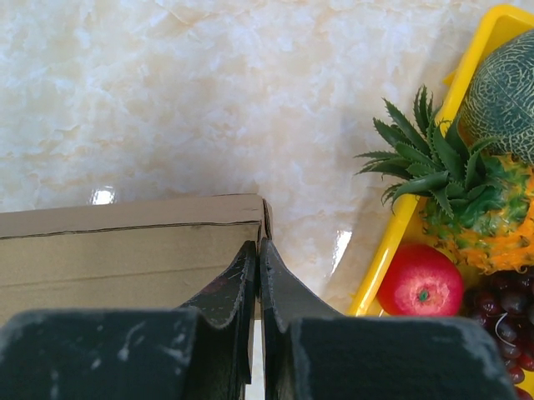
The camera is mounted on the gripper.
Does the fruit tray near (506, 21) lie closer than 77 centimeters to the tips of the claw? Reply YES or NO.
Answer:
YES
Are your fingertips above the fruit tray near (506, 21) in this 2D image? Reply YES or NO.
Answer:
NO
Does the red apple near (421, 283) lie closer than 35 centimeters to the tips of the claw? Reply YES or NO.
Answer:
YES
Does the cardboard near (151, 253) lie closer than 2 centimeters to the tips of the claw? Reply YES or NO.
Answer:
NO
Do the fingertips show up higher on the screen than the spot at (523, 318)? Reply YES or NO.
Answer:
YES
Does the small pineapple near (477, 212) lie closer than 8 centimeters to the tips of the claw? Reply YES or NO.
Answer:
NO
